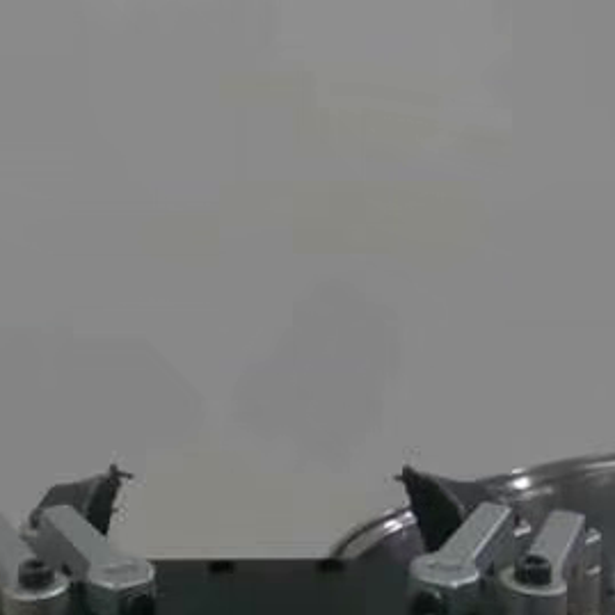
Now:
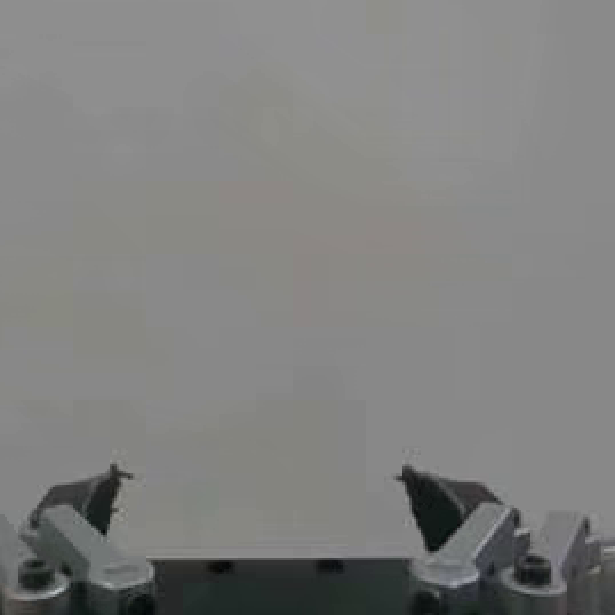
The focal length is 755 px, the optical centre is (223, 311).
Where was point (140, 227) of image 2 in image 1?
[146, 136]
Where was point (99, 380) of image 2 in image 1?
[103, 290]
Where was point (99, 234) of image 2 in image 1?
[105, 142]
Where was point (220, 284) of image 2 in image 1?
[226, 196]
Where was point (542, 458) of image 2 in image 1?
[540, 377]
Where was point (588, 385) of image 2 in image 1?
[590, 306]
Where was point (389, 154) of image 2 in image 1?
[401, 66]
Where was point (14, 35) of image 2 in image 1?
out of view
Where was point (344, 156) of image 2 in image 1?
[354, 68]
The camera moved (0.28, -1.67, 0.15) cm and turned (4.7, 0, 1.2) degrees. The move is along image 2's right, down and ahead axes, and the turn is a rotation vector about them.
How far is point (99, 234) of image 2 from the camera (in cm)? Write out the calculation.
Match in image 1: (105, 142)
Lens distortion: small
Corrected for the turn = (105, 142) rotated by (-4.7, 0, -1.2) degrees = (104, 208)
Shift in y = 208 − 234 = -26 px
Pixels from centre = 208 − 311 = -103 px
Depth = (focal length × move down − pixels from centre × move ahead) / shift = (755 × (-1.67) − (-103) × 0.15) / (-26) = (-1260.85 − (-15.45)) / (-26) = -1245.4 / (-26) = 47.9 cm
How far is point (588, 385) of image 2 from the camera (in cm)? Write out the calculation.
Match in image 1: (590, 306)
Lens distortion: small
Corrected for the turn = (590, 306) rotated by (-4.7, 0, -1.2) degrees = (591, 360)
Shift in y = 360 − 385 = -25 px
Pixels from centre = 360 − 311 = 49 px
Depth = (focal length × move down − pixels from centre × move ahead) / shift = (755 × (-1.67) − 49 × 0.15) / (-25) = (-1260.85 − 7.35) / (-25) = -1268.2 / (-25) = 50.7 cm
